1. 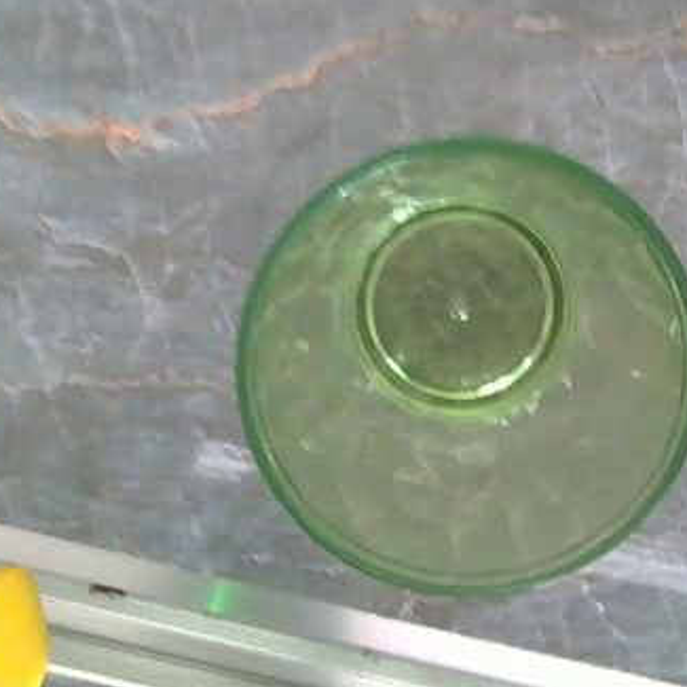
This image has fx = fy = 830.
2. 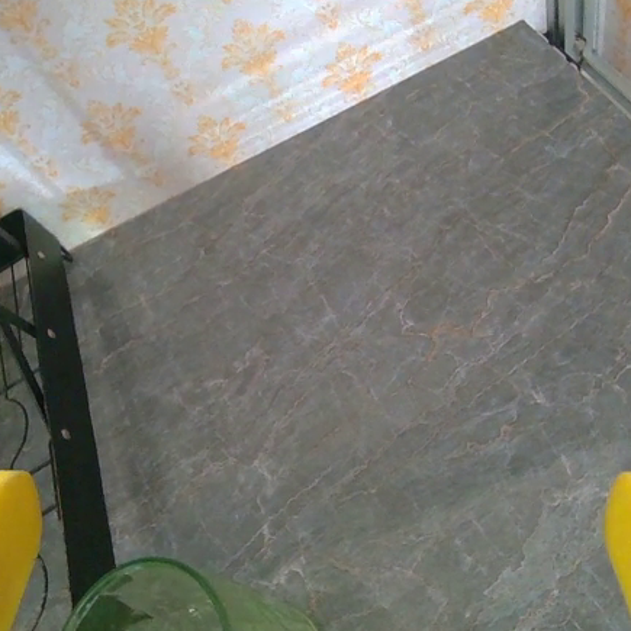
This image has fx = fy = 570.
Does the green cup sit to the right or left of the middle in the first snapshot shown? right
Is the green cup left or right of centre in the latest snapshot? left
